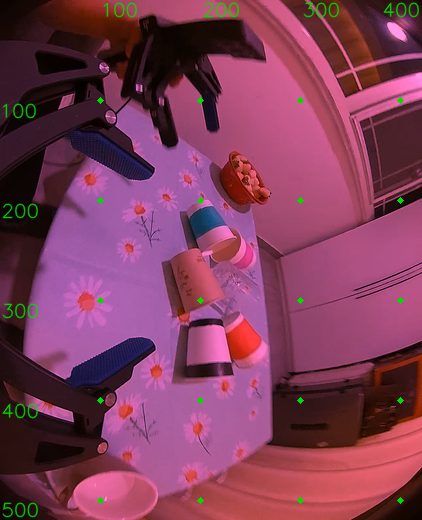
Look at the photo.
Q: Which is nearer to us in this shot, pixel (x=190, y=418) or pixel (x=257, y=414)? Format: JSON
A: {"value": "pixel (x=190, y=418)"}
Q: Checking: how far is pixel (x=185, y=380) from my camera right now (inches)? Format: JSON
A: {"value_in": 10.6}
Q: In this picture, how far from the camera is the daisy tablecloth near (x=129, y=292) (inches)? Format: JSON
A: {"value_in": 10.1}
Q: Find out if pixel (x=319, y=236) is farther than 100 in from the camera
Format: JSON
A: {"value": false}
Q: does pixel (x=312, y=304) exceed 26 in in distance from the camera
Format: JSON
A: {"value": true}
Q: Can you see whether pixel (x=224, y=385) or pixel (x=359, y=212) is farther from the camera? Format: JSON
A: {"value": "pixel (x=359, y=212)"}
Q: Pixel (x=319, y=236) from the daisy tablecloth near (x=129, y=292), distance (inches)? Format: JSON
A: {"value_in": 62.9}
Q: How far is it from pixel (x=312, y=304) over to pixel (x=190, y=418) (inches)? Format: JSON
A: {"value_in": 56.7}
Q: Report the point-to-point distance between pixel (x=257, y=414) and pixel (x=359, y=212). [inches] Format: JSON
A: {"value_in": 58.4}
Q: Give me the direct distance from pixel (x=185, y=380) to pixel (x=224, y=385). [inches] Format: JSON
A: {"value_in": 3.6}
